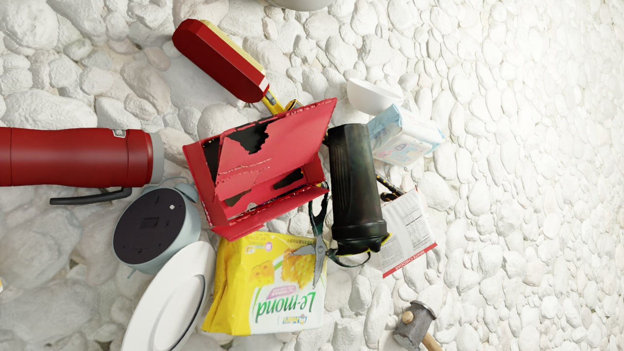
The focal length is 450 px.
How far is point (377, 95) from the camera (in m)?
0.88
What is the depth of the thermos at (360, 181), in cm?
77.2
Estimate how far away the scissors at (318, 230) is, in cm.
80.3
